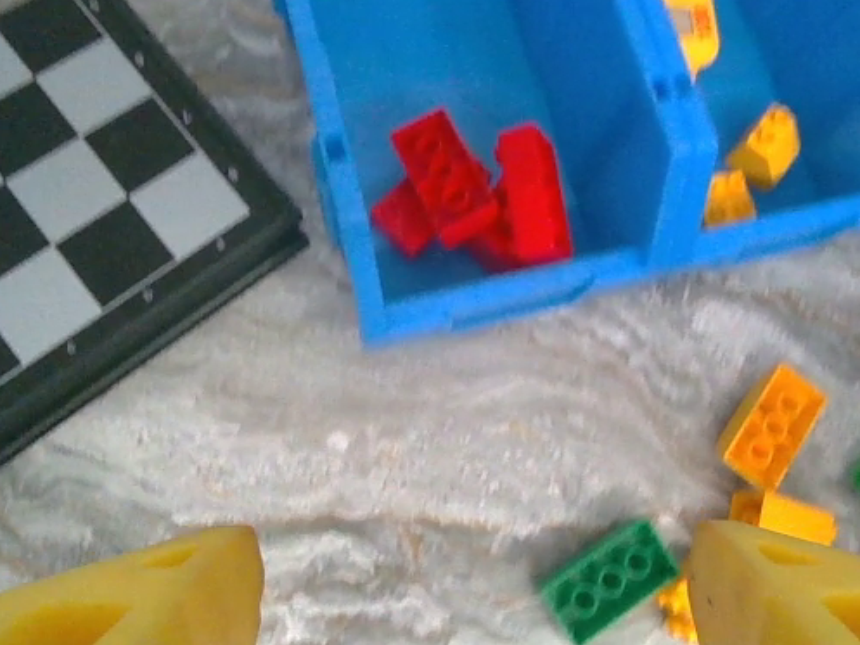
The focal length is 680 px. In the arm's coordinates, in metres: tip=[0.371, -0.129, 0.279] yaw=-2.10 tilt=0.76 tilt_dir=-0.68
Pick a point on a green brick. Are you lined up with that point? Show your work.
Green brick: at (603, 583)
Where the gripper would land if it went straight down: (401, 532)
Offset right in the picture: about 0.098 m
Offset up in the picture: about -0.023 m
Picture right, in the arm's axes = (cos(yaw), sin(yaw)) = (cos(-2.10), sin(-2.10)) = (-0.505, -0.863)
Picture up, in the arm's axes = (-sin(yaw), cos(yaw)) = (0.863, -0.505)
Move = offset right * picture right + offset up * picture up = 0.098 * (-0.505, -0.863) + (-0.023) * (0.863, -0.505) = (-0.069, -0.073) m
Goal = tip + move = (0.371, -0.129) + (-0.069, -0.073) = (0.302, -0.202) m
Length of the move = sqrt((-0.069)^2 + (-0.073)^2) = 0.100 m
Lined up (within 0.02 m)? 0.100 >= 0.02, so no
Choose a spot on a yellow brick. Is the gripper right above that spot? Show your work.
Yellow brick: at (760, 443)
Where the gripper would land if it went straight down: (401, 532)
Offset right in the picture: about 0.185 m
Offset up in the picture: about 0.044 m
Picture right, in the arm's axes = (cos(yaw), sin(yaw)) = (cos(-2.10), sin(-2.10)) = (-0.505, -0.863)
Picture up, in the arm's axes = (-sin(yaw), cos(yaw)) = (0.863, -0.505)
Move = offset right * picture right + offset up * picture up = 0.185 * (-0.505, -0.863) + 0.044 * (0.863, -0.505) = (-0.055, -0.182) m
Goal = tip + move = (0.371, -0.129) + (-0.055, -0.182) = (0.316, -0.311) m
Length of the move = sqrt((-0.055)^2 + (-0.182)^2) = 0.190 m
Lined up (within 0.02 m)? 0.190 >= 0.02, so no
